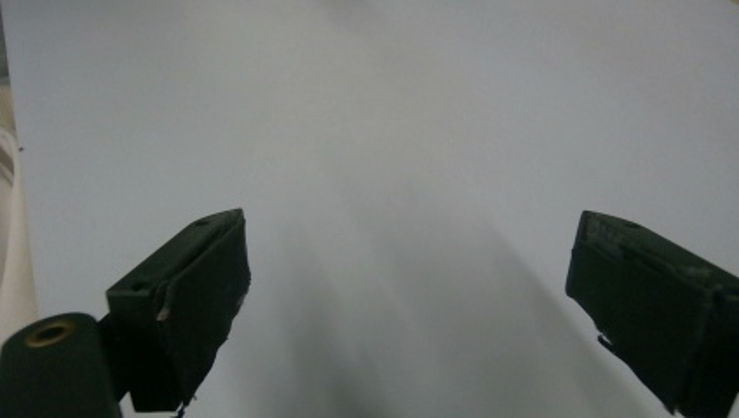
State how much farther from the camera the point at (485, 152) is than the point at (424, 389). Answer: ~0.064 m
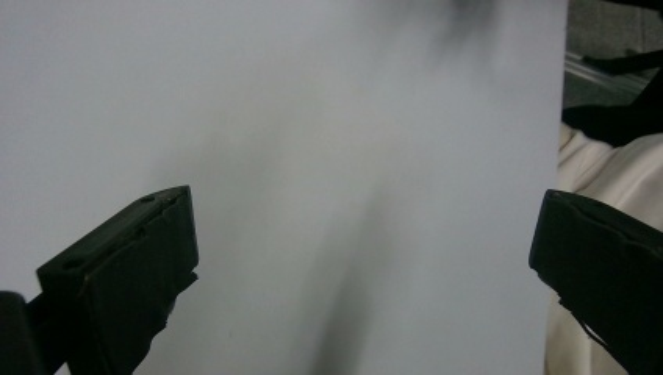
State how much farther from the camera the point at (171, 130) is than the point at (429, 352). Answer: ~0.026 m
